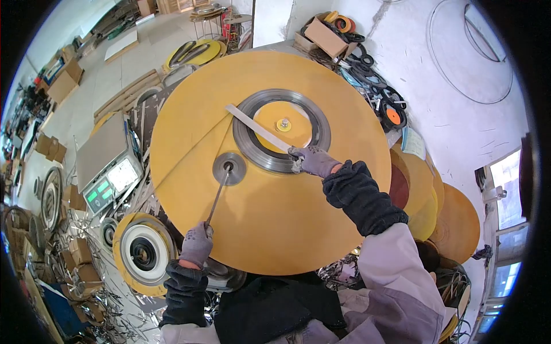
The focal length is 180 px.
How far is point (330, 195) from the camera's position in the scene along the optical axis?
37.6 centimetres

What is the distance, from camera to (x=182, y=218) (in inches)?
19.80

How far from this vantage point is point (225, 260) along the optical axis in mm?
543

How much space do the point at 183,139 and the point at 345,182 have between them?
52.3 cm

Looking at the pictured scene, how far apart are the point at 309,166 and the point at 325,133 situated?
0.243m

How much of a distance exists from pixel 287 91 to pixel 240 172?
345 millimetres

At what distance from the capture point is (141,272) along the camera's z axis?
1.375 feet

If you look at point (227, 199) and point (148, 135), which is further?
point (148, 135)

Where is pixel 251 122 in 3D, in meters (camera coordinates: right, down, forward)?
(-0.044, -0.179, 0.568)

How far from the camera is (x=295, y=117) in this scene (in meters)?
0.612

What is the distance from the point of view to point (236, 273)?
19.47 inches

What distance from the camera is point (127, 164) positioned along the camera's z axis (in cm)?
51.7

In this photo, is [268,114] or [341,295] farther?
[268,114]

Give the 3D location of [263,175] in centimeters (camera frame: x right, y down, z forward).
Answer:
(-0.3, -0.5, 56.1)

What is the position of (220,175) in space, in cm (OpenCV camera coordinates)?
(-13.5, -0.3, 53.2)

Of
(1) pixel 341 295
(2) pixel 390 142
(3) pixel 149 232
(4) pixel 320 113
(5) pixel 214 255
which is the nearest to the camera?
(1) pixel 341 295

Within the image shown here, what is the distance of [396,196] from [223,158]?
4.125 ft

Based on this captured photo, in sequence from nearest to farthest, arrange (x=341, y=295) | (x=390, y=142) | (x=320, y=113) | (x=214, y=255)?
(x=341, y=295)
(x=214, y=255)
(x=320, y=113)
(x=390, y=142)

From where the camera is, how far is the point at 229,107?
601 mm

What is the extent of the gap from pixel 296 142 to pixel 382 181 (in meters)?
0.382

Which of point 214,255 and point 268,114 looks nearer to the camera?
point 214,255

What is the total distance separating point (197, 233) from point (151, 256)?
0.818ft

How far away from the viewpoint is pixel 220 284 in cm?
48.6
